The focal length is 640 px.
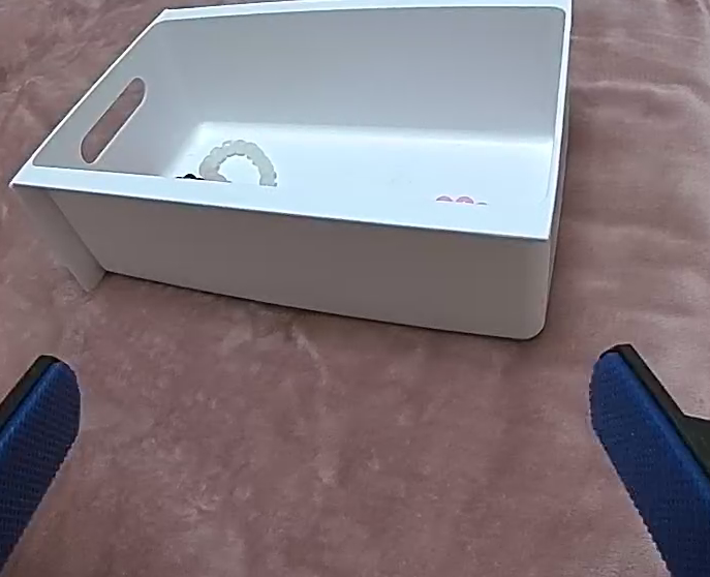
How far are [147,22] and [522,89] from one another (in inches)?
15.66

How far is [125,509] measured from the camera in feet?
0.92

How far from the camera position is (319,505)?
26.7 cm

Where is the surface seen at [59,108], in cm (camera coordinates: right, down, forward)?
(-26.0, -15.0, 49.6)

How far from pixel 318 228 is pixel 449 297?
6.8cm

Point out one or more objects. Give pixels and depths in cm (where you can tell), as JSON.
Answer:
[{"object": "white plastic bin", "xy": [296, 256], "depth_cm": 29.9}, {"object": "pink bead bracelet", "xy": [461, 199]}, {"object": "white bead bracelet", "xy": [241, 163]}]

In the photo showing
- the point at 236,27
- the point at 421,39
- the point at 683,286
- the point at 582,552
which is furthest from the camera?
the point at 236,27

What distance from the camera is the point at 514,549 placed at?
9.08 inches

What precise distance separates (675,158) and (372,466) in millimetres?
245

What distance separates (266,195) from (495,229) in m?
0.10

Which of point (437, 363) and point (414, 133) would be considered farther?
point (414, 133)

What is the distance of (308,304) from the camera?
337 millimetres

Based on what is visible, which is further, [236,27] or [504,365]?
[236,27]

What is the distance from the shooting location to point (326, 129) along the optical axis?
0.44m

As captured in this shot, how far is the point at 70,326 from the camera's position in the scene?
0.36 m

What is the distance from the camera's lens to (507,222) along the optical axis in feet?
0.75

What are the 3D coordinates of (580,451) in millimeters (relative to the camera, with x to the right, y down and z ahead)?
(94, 71, 251)

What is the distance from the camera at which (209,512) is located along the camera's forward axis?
0.898ft
